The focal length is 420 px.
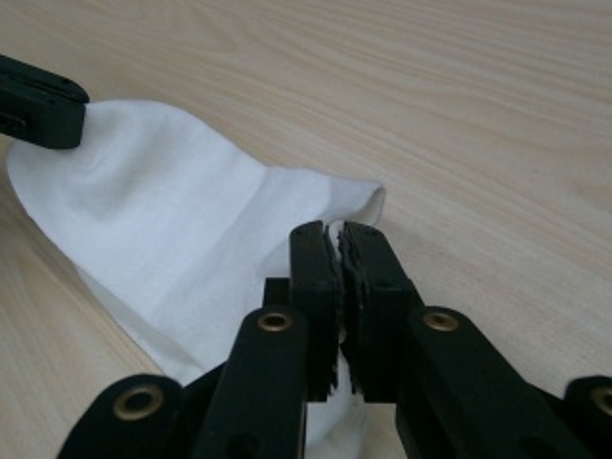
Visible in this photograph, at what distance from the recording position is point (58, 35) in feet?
1.02

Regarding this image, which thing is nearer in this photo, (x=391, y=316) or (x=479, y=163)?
(x=391, y=316)

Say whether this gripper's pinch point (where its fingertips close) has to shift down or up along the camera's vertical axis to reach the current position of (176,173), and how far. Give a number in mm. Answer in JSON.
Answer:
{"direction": "up", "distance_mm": 31}

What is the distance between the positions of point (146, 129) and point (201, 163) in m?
0.03

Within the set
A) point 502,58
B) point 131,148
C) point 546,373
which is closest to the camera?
point 546,373

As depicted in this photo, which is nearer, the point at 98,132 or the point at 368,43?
the point at 98,132

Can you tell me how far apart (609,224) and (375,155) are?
0.313 feet

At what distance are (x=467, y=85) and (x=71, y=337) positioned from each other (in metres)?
0.22

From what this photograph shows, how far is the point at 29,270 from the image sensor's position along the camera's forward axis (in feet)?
0.65

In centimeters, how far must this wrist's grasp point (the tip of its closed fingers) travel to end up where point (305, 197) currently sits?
3.9

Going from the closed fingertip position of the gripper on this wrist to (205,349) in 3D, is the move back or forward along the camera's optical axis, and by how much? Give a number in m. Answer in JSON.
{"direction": "forward", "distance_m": 0.027}

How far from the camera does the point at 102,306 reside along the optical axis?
181 mm

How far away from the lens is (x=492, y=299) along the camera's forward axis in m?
0.15

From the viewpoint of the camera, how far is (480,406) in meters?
0.05

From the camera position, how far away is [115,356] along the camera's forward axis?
16.8 centimetres

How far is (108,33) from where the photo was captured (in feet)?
0.98

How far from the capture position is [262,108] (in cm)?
22.6

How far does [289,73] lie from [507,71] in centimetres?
11.4

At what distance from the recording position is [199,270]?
16.4 centimetres

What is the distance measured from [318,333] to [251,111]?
17.4 cm

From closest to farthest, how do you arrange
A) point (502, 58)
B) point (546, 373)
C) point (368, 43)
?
point (546, 373)
point (502, 58)
point (368, 43)

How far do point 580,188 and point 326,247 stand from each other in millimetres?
131

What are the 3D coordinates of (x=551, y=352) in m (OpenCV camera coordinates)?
(0.082, 0.041, 0.140)

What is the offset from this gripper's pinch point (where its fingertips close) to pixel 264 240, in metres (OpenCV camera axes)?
(-0.021, -0.003, 0.039)

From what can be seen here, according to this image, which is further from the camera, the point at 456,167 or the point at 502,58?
the point at 502,58

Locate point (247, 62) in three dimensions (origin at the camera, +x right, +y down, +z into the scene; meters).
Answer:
(-0.035, -0.101, 0.249)

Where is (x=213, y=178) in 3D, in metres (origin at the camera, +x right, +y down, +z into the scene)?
(-0.041, -0.022, 0.181)
